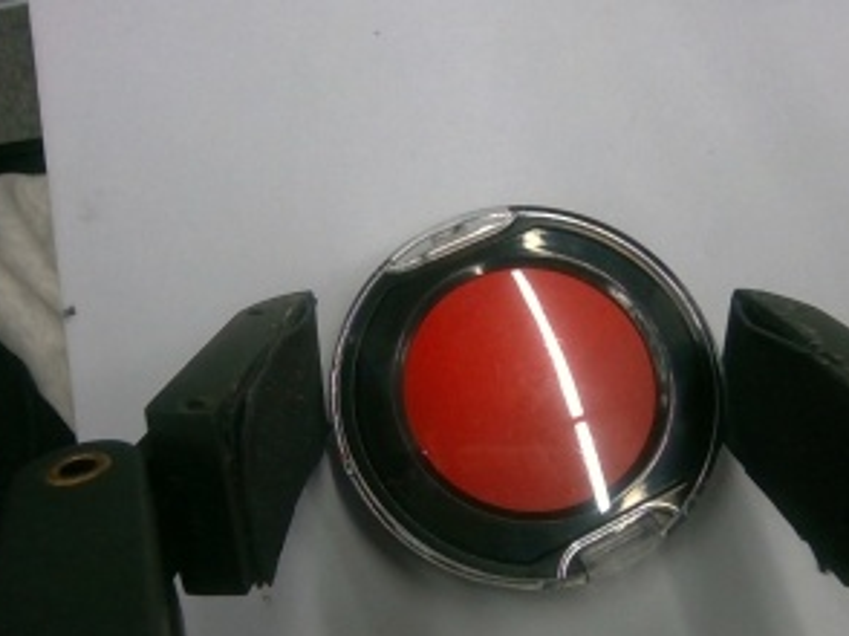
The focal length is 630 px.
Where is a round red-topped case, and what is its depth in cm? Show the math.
Location: (529, 394)
Opposite edges: (330, 397), (717, 397)
Apparent size = 717 - 330 = 387 px
Real size ≈ 5.5 cm
Distance from the camera = focal length · real size / apparent size = 630 · 5.5 / 387 = 9.0 cm
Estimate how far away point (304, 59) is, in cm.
12.9
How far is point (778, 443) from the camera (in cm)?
8.0
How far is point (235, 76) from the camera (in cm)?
12.7
